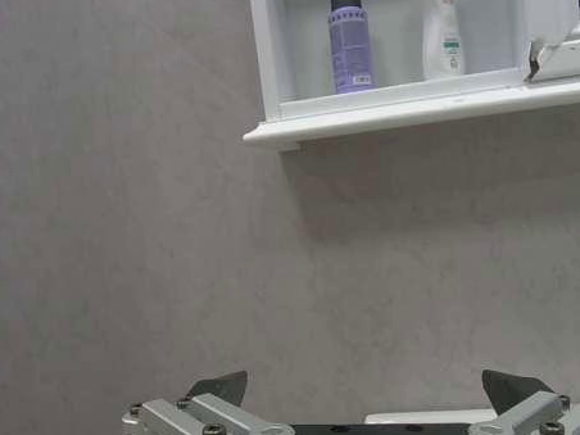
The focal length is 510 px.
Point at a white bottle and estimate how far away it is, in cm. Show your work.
Position in the image: (444, 59)
Endpoints: (423, 15), (455, 12)
Size in the image = √((455 - 423)² + (15 - 12)²) = 32 px
Actual size ≈ 3.5 cm
Depth = focal length · actual size / size in the image = 510 · 3.5 / 32 = 55.8 cm
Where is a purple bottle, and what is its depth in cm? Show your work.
Position in the image: (353, 71)
Endpoints: (332, 39), (369, 35)
Size in the image = √((369 - 332)² + (39 - 35)²) = 37 px
Actual size ≈ 4.2 cm
Depth = focal length · actual size / size in the image = 510 · 4.2 / 37 = 57.9 cm
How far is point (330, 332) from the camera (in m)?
0.672
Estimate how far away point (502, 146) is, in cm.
58.6
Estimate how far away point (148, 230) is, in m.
0.682
